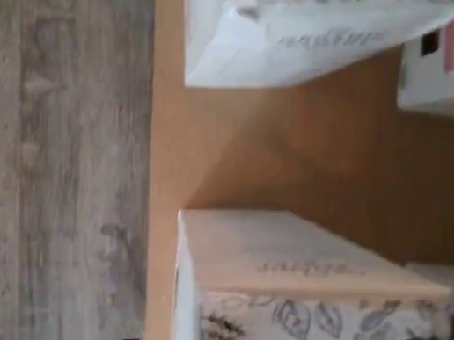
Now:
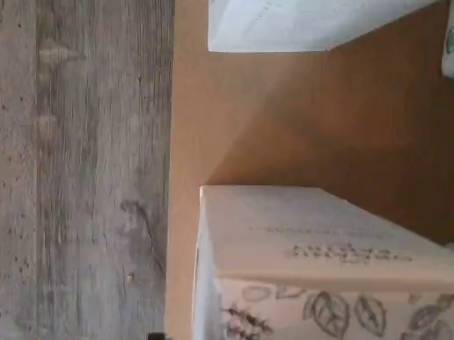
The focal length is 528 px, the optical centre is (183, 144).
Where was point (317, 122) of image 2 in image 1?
[285, 150]
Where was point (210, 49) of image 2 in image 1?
[188, 83]
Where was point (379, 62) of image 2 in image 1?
[340, 96]
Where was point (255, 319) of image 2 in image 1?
[231, 324]
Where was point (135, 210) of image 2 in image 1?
[115, 234]
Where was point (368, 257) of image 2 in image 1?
[327, 272]
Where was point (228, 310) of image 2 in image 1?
[208, 318]
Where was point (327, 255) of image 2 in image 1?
[293, 270]
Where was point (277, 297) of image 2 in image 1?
[250, 305]
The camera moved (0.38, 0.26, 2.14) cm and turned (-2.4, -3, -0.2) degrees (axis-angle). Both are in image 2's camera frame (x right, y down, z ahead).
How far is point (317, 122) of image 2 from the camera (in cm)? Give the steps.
Same point in image 1: (285, 150)
Lens distortion: small
Corrected for the turn = (285, 150) rotated by (2.4, 3, 0.2) degrees = (314, 128)
Parallax in y = 128 - 122 = 6 px, too small to triangulate
Depth ≈ 29.2 cm
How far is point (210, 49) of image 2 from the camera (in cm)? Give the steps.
Same point in image 1: (188, 83)
Lens distortion: small
Corrected for the turn = (188, 83) rotated by (2.4, 3, 0.2) degrees = (216, 60)
Parallax in y = 60 - 49 = 11 px
Pixels from centre = 60 - 144 = -84 px
Depth = (focal length × move down - pixels from centre × move ahead) / parallax = (528 × 0.26 - (-84) × 2.14) / 11 = (137.28 - (-179.76)) / 11 = 317.04 / 11 = 28.8 cm
